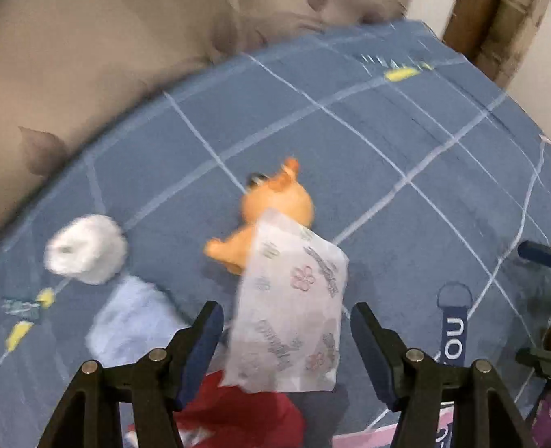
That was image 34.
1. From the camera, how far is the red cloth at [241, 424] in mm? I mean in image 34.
Roughly 98 mm.
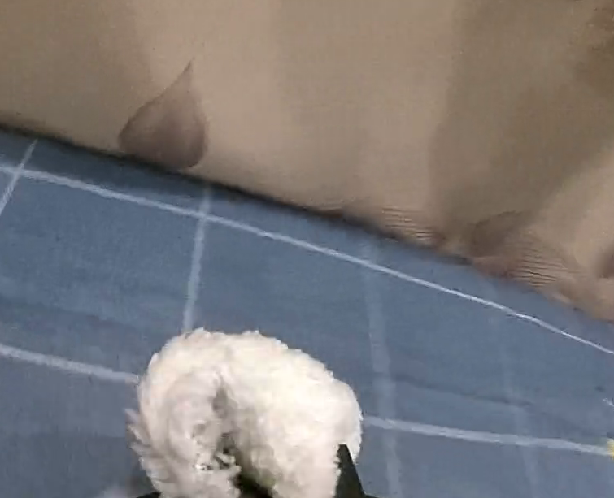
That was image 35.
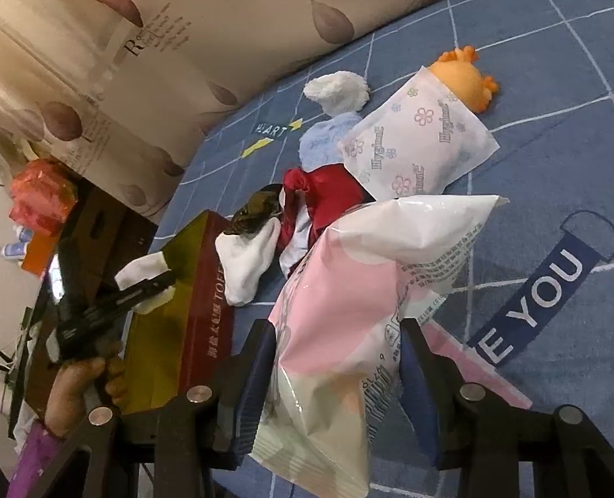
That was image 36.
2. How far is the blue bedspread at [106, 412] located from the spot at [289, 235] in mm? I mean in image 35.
Roughly 180 mm.
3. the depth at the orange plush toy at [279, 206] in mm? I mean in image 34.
Roughly 144 mm.
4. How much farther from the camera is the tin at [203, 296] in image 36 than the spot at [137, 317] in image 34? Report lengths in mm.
193 mm.
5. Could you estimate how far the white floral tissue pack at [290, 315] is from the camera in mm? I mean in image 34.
Roughly 124 mm.
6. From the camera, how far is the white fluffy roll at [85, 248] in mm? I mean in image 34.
Roughly 143 mm.
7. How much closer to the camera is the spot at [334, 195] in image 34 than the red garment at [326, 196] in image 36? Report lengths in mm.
45 mm.
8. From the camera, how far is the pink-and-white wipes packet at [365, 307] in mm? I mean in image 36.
Roughly 105 mm.
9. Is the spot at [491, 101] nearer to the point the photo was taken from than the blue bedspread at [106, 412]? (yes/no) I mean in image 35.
No.
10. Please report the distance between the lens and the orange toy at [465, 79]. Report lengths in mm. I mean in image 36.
Roughly 214 mm.
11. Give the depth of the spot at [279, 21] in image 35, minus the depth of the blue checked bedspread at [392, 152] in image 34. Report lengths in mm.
39 mm.
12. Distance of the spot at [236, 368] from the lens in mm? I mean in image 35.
Roughly 105 mm.
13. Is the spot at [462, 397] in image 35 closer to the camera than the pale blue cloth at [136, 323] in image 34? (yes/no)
No.
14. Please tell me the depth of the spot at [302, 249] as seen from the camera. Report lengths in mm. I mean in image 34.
Roughly 140 mm.
